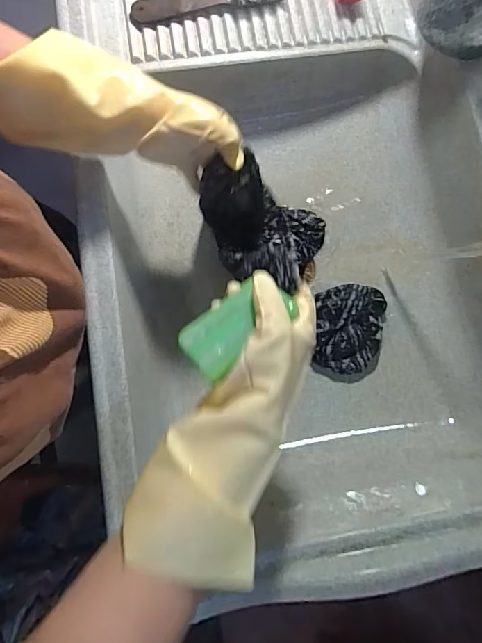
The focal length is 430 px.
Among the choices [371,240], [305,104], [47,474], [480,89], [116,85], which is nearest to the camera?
[116,85]

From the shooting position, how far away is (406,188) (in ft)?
2.032

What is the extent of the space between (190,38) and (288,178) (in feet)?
0.844

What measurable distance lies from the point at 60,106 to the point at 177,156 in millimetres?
123

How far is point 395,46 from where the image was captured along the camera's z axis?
51.0 cm

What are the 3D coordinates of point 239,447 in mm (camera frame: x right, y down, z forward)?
(0, 82, 350)

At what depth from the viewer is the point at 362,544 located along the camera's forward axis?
48.8cm

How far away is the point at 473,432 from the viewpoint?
60.4cm

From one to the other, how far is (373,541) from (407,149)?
0.494 m

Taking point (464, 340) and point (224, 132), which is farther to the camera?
point (464, 340)

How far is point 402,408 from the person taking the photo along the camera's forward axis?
2.134 feet

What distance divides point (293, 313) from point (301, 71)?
370 mm

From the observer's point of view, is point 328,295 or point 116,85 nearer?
point 116,85

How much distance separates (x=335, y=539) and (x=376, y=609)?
21.0 centimetres

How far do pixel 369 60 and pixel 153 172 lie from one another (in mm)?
357

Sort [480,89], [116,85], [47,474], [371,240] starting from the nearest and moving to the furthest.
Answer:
[116,85], [480,89], [371,240], [47,474]

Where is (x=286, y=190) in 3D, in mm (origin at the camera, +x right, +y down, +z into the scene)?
(75, -220, 652)

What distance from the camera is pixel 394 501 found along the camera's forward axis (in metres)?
0.525

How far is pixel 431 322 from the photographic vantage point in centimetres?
63.7

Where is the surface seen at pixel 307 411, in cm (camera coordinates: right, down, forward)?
(9.7, 10.9, 66.3)

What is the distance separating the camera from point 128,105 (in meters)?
0.369

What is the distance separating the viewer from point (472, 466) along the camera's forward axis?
0.558m

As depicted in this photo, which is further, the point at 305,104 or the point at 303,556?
the point at 305,104
